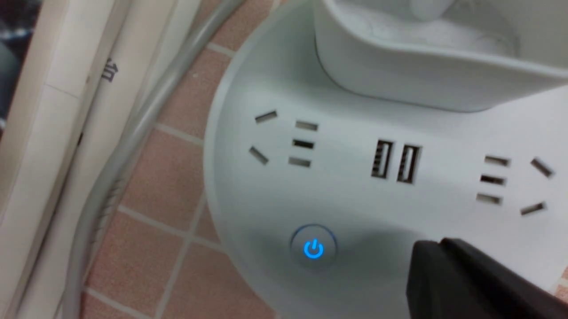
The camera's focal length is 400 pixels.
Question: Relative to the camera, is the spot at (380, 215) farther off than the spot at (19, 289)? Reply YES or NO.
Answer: NO

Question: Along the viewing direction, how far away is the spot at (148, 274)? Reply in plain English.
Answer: Looks like 172mm.

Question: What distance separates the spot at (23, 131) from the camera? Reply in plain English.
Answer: Somewhere near 142mm.

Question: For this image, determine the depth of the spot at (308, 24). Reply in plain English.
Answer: Maybe 135mm.

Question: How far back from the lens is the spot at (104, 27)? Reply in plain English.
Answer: Roughly 145mm.

